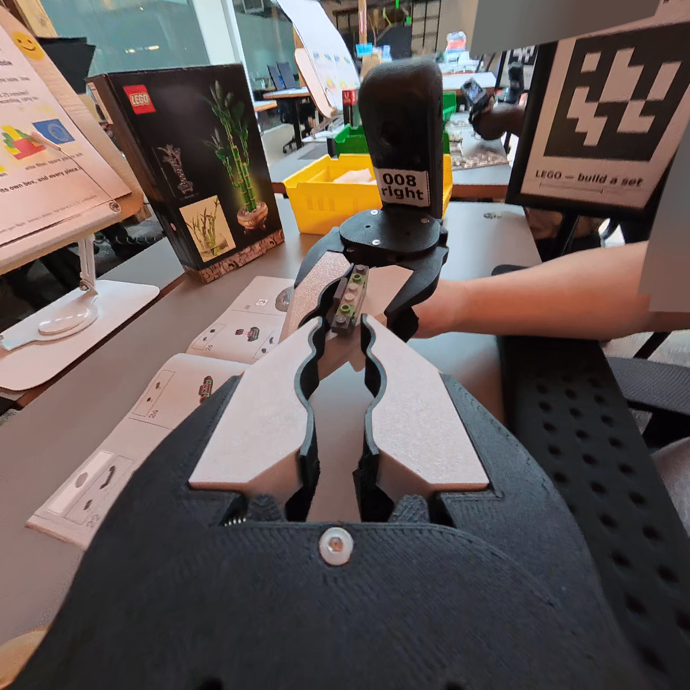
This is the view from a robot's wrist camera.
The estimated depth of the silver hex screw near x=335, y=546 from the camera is 0.053 m.
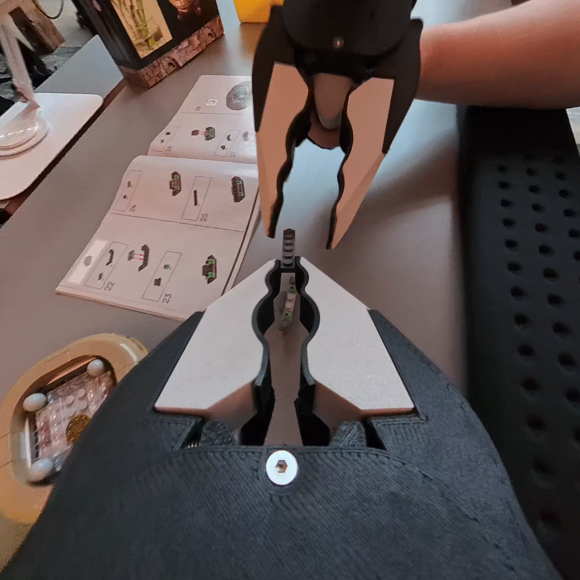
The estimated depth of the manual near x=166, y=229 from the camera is 0.280 m.
